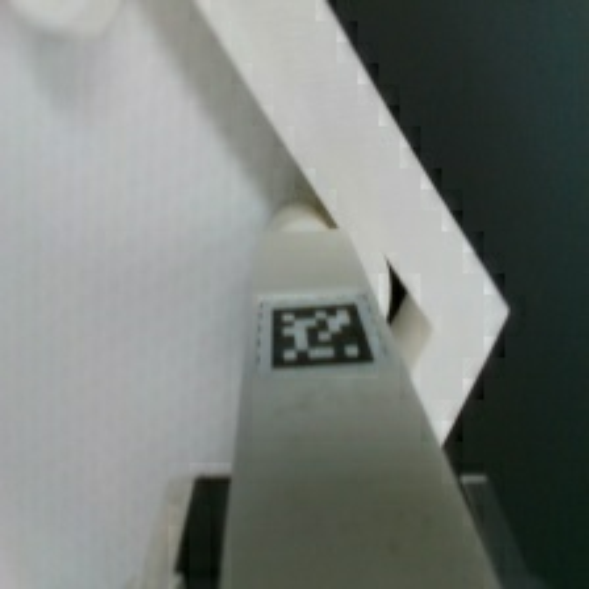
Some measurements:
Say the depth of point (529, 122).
167 mm

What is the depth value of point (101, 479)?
175 mm

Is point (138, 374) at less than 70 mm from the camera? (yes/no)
no

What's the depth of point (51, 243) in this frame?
160 mm

